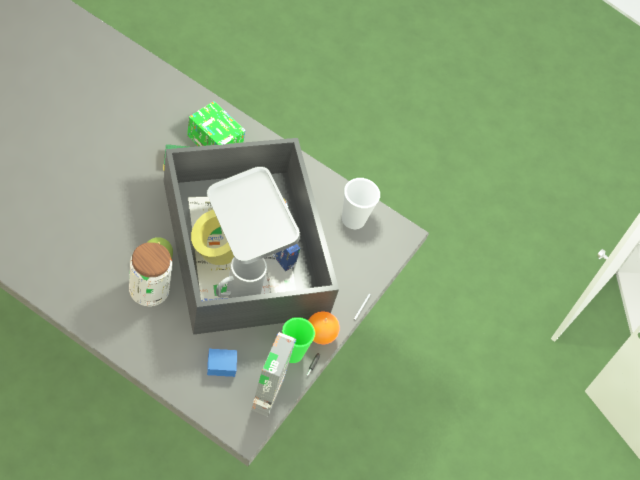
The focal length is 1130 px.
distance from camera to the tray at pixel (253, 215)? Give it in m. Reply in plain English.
Somewhere near 2.43 m.

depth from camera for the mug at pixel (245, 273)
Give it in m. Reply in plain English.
The depth is 2.46 m.

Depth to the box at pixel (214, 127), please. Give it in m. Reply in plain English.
Depth: 2.59 m.

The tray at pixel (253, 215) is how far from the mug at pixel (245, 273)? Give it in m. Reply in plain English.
Just about 0.13 m.

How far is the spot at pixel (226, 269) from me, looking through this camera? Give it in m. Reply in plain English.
Approximately 2.47 m.

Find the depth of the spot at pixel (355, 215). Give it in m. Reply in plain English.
The camera is 2.53 m from the spot at pixel (355, 215).

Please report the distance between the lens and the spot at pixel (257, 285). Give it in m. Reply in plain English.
Close to 2.37 m.

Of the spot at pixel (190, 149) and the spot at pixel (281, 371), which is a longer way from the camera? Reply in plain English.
My answer is the spot at pixel (190, 149).

